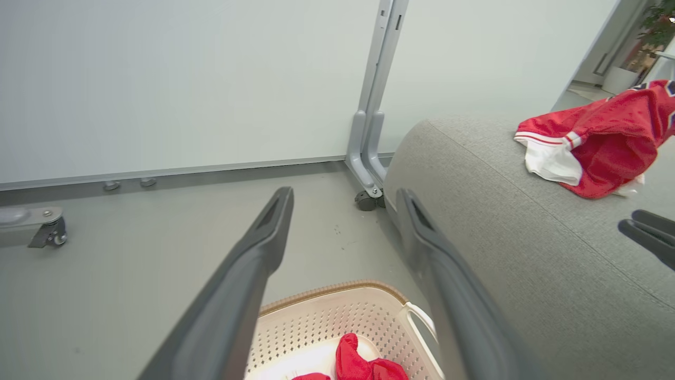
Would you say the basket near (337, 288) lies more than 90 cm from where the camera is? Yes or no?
no
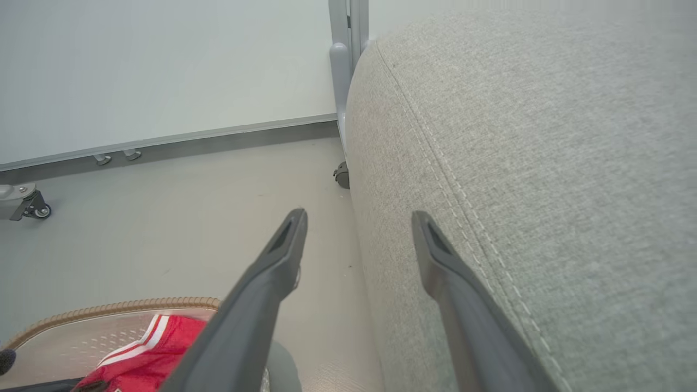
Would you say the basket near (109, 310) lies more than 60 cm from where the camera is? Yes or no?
no
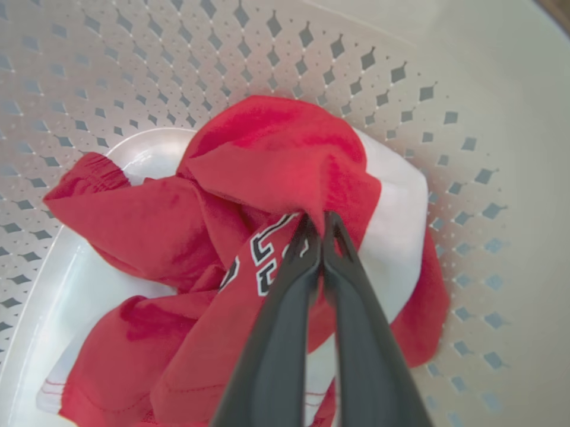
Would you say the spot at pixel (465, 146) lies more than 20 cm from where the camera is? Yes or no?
no
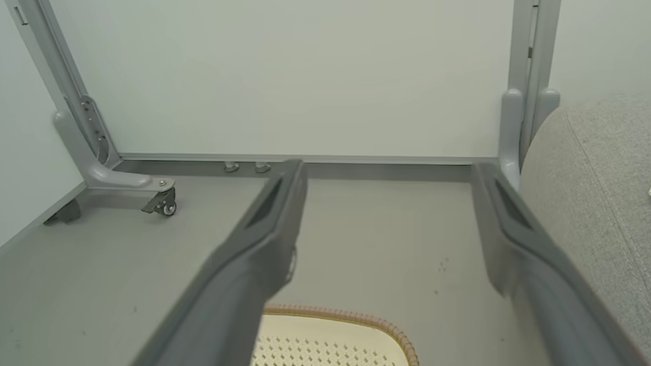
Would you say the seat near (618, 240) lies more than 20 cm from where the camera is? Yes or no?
yes
